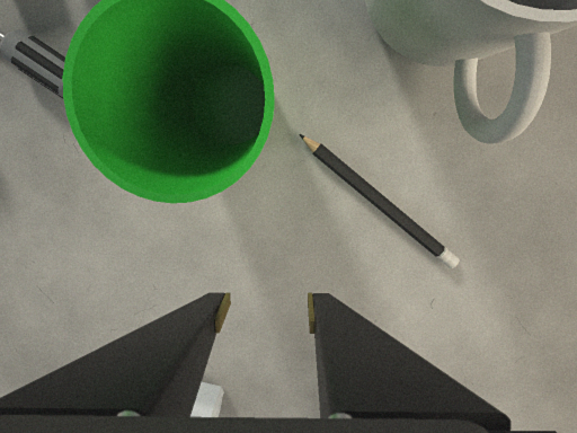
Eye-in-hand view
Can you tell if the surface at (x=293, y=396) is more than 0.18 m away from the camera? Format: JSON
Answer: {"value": true}
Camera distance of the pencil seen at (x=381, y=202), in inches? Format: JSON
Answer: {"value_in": 9.3}
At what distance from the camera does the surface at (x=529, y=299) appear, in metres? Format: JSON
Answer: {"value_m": 0.250}
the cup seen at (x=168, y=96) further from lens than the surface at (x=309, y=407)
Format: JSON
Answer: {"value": false}
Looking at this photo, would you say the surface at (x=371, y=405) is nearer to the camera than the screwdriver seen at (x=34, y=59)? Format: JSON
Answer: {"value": true}
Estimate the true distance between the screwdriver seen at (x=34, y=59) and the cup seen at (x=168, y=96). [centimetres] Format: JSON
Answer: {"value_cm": 7.9}
